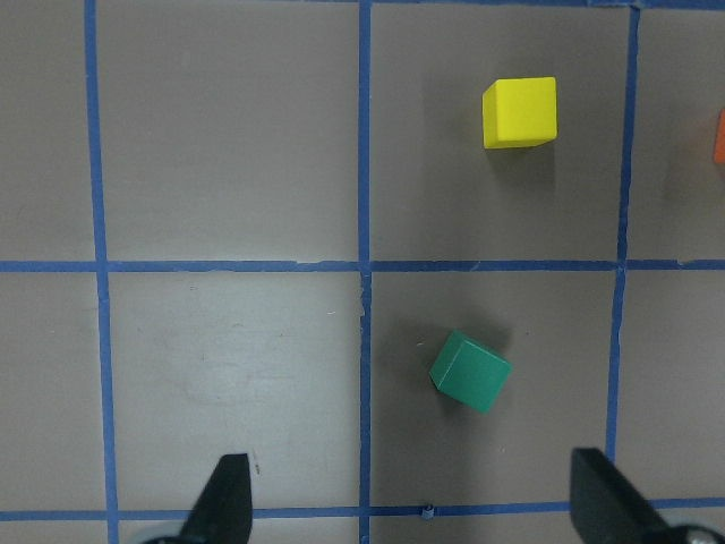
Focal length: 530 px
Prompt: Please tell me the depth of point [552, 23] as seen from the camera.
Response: 47.2cm.

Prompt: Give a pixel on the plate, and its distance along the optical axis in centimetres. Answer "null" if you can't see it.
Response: null

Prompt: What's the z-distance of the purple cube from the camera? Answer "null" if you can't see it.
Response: null

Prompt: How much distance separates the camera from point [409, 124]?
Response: 47.6cm.

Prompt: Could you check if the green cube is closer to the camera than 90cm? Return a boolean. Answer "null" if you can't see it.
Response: True

